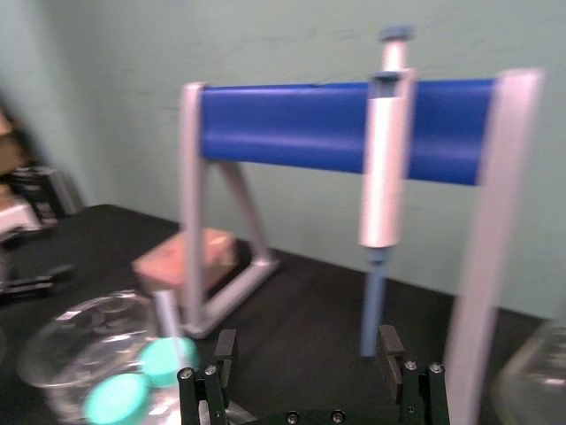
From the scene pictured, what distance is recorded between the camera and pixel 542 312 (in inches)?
25.03

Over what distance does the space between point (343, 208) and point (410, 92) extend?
56.8cm

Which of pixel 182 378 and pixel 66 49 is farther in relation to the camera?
pixel 66 49

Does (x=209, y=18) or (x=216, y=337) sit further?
(x=209, y=18)

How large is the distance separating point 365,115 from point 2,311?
56.7cm

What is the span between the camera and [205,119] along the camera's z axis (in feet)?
1.134

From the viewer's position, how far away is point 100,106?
1147 millimetres

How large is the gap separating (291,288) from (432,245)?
36.9 cm

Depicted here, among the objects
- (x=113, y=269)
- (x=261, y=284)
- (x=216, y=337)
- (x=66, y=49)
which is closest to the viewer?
(x=216, y=337)

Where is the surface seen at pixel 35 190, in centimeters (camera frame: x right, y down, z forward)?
(-104.4, -11.4, 143.8)

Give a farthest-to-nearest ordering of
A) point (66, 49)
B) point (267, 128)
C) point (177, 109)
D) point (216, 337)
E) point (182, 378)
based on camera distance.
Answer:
point (66, 49) > point (177, 109) > point (216, 337) > point (267, 128) > point (182, 378)

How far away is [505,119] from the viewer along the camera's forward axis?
21.3 cm

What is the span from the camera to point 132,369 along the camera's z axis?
0.784 ft

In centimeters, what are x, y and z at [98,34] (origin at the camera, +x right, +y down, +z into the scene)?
(-53.8, -52.5, 98.8)

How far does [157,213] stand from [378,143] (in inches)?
45.00

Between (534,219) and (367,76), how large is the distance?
37.2cm

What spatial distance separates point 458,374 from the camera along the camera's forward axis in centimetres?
25.9

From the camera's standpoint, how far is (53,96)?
129.7 centimetres

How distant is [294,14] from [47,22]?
93.3cm

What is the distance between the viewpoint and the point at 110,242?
0.646 m

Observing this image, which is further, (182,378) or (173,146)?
(173,146)

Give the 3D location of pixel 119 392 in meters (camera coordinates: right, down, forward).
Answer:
(-0.104, 0.109, 0.215)

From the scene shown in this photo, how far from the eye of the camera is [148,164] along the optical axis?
114.0 centimetres
